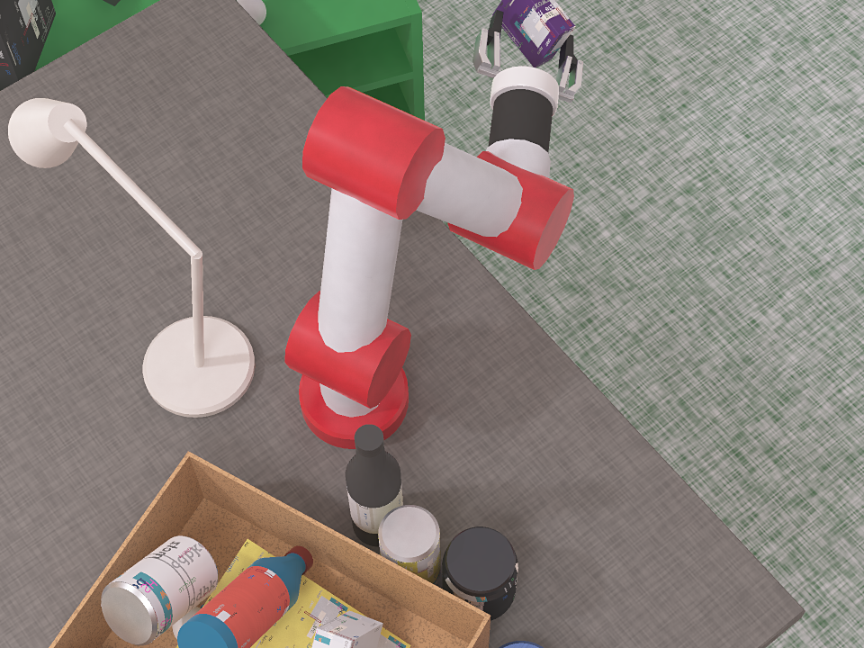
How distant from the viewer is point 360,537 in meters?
1.77

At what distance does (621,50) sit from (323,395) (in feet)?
5.17

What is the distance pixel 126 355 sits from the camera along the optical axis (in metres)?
1.90

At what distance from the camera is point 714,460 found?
8.897 feet

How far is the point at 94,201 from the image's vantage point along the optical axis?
2011 mm

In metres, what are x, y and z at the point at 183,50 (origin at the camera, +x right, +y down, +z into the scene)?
(-0.343, -0.376, 2.131)

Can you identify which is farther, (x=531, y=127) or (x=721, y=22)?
(x=721, y=22)

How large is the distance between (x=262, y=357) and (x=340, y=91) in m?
0.47

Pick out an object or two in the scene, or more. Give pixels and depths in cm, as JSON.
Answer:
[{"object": "jar", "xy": [481, 570], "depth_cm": 165.9}]

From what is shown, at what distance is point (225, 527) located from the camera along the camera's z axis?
1.78 meters

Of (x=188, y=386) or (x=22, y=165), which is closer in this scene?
(x=188, y=386)

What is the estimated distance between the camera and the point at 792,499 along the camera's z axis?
2675 millimetres

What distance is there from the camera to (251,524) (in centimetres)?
178.6

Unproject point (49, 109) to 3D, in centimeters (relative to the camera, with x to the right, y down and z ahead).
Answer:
(-38.6, -21.7, 156.2)

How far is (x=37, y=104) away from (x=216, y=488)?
467mm

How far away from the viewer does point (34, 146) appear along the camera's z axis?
1595 millimetres

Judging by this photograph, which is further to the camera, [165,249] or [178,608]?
[165,249]

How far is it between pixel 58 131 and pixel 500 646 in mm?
718
